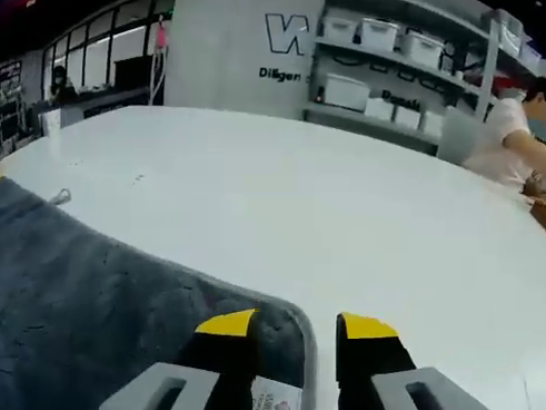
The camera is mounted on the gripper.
Guess how far point (454,283) is from the lens.
1) 0.407 m
2) 0.186 m
3) 0.891 m
2)
What distance is point (218,293) from the camera at?
1) 0.163 m
2) 0.348 m
3) 0.746 m
4) 0.076 m
1)
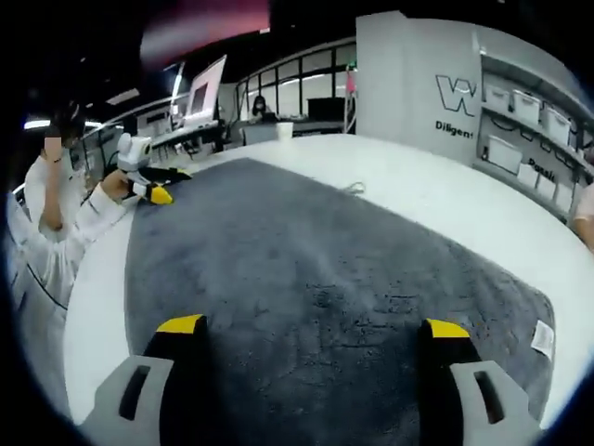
Guess how far point (425,119) is from the lens.
1) 1.117 m
2) 0.415 m
3) 1.833 m
4) 0.681 m
3)
What distance is point (354,245) from the camera at?
1) 0.397 m
2) 0.193 m
3) 0.094 m
4) 0.046 m
2)
